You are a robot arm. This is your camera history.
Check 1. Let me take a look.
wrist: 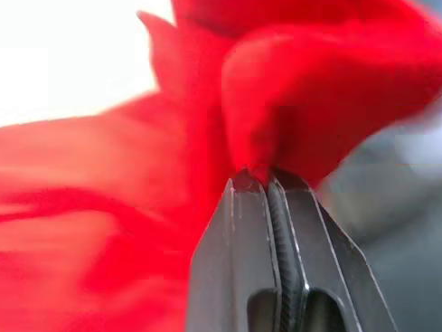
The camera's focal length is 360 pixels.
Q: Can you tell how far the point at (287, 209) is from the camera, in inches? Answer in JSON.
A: {"result_in": 2.8}
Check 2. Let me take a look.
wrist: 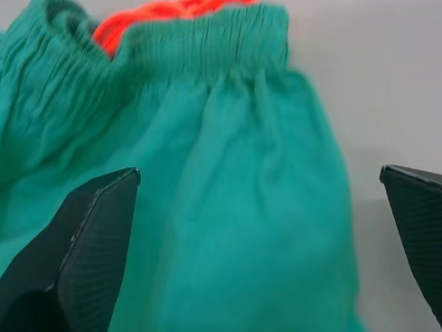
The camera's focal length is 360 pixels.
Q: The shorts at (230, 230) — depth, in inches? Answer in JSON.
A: {"result_in": 3.8}
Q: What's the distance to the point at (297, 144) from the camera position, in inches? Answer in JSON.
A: {"result_in": 4.4}
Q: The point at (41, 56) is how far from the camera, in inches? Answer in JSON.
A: {"result_in": 4.8}
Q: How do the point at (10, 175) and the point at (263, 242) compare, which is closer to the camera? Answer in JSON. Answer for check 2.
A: {"result": "point at (263, 242)"}
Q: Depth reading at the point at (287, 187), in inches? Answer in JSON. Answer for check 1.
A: {"result_in": 3.1}
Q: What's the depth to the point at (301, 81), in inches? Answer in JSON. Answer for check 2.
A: {"result_in": 4.9}
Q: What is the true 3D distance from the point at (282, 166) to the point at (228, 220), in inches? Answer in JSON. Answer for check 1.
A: {"result_in": 1.0}
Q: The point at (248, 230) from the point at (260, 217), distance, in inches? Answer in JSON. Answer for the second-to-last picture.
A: {"result_in": 0.2}
